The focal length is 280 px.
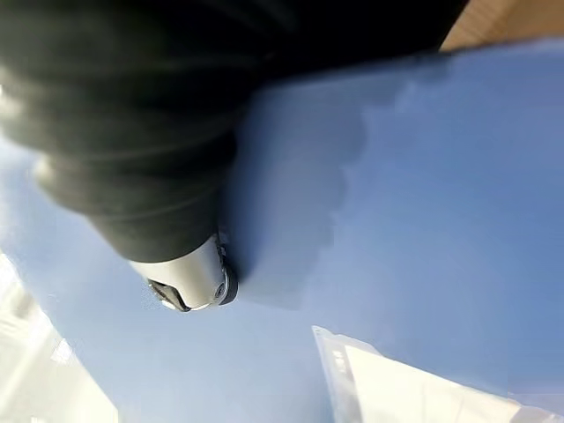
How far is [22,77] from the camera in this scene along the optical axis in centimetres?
10.2

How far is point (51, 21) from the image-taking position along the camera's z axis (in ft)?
0.30

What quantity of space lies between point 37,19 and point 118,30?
2.9 cm

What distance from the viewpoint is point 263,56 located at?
4.39 inches

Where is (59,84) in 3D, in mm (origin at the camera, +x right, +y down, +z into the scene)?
(-79, -54, 104)

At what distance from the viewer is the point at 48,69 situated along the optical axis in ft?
0.32

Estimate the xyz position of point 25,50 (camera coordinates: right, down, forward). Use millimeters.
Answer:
(-86, -62, 96)

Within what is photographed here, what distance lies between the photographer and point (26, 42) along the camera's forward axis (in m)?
0.10

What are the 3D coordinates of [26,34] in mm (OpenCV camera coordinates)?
(-85, -68, 95)

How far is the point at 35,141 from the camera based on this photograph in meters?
0.12

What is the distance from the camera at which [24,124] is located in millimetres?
120

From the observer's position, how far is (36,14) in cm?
9.9

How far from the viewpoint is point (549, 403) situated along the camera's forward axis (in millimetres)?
166
